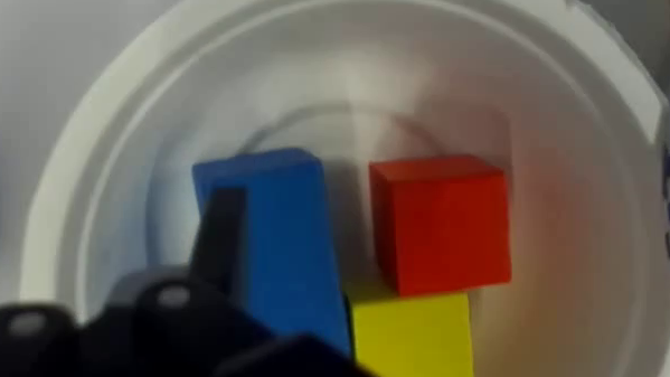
how far away is the yellow block @ 417,347 from the orange block @ 446,228
(in centimetres) Return JSON.
=> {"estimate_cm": 3.2}
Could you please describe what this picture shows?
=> The picture shows a blue block, a red block and a yellow block inside a round white container, with part of a dark gripper at the lower left.
How far is the yellow block @ 417,347 from me, looking through this camera, in centimetres? Return JSON.
=> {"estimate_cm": 22.0}
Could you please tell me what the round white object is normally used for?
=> A round container like this is normally used for holding things, such as food or small items.
I want to know how far the orange block @ 446,228 is from the camera. (in centimetres) Return JSON.
=> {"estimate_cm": 21.9}
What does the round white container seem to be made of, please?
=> It looks like plastic.
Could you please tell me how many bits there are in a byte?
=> Eight bits.
Guess how far the blue block @ 289,244 is from the lens. (in centimetres) Return JSON.
=> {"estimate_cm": 21.3}
